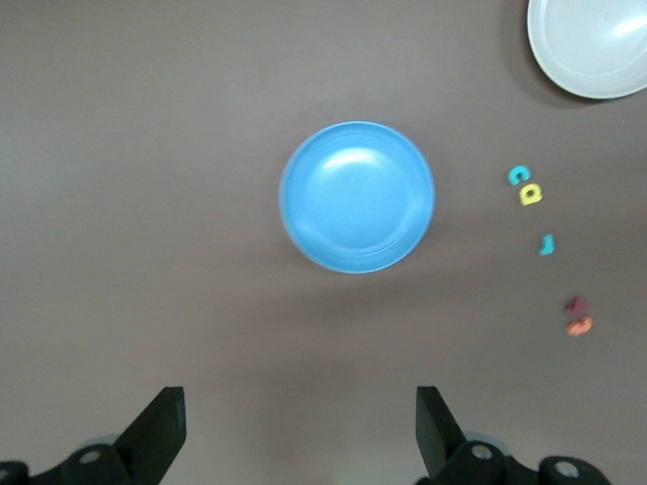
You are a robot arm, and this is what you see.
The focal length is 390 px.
Operator: the blue plate at pixel (356,196) how wide
Use m. Roughly is fine. Just the number.
Robot: 0.20
